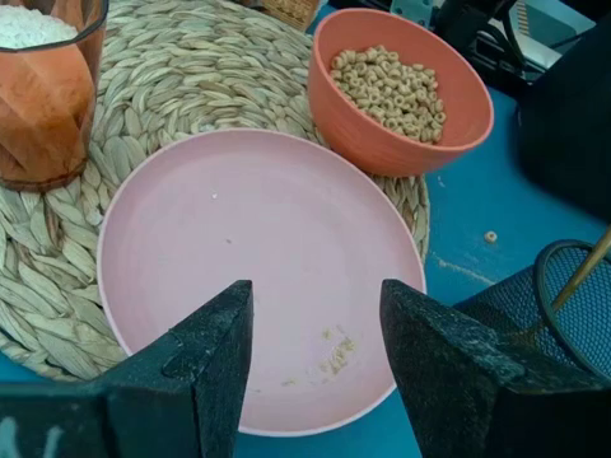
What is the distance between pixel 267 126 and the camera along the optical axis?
337 mm

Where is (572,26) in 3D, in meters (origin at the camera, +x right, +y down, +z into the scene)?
(0.458, -0.350, 0.731)

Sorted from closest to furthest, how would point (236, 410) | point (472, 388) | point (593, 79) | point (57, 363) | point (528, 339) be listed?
1. point (472, 388)
2. point (236, 410)
3. point (57, 363)
4. point (528, 339)
5. point (593, 79)

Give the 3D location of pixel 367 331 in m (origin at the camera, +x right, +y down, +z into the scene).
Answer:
(0.038, 0.064, 0.259)

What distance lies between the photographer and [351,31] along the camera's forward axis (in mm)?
341

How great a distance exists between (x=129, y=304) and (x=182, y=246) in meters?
0.052

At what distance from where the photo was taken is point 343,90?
1.128ft

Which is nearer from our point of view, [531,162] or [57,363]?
[57,363]

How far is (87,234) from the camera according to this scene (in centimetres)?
24.1

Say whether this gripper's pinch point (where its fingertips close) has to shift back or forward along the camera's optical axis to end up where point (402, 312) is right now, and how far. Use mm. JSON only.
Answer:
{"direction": "back", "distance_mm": 19}

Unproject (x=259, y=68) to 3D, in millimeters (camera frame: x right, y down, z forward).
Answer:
(-42, -145, 370)

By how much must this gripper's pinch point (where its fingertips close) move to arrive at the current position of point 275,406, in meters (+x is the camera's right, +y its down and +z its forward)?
(-0.020, 0.073, 0.104)

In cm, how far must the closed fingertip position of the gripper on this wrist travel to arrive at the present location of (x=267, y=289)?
15.8

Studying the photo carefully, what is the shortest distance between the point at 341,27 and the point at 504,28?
0.964 ft

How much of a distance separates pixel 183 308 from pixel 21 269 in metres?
0.092

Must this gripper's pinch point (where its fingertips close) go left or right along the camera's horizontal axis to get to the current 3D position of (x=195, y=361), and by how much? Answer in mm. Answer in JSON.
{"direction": "left", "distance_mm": 21}

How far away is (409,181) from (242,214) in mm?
156

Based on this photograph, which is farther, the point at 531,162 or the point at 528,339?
the point at 531,162

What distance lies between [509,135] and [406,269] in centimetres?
28.9

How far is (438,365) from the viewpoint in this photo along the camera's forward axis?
0.250 feet

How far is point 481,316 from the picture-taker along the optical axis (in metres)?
0.275

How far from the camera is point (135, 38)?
0.338 m

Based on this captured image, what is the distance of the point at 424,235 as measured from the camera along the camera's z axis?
13.31 inches

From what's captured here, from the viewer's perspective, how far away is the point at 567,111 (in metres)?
0.398

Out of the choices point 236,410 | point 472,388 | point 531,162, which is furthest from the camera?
point 531,162

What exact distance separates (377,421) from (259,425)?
97 millimetres

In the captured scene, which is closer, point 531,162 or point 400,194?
point 400,194
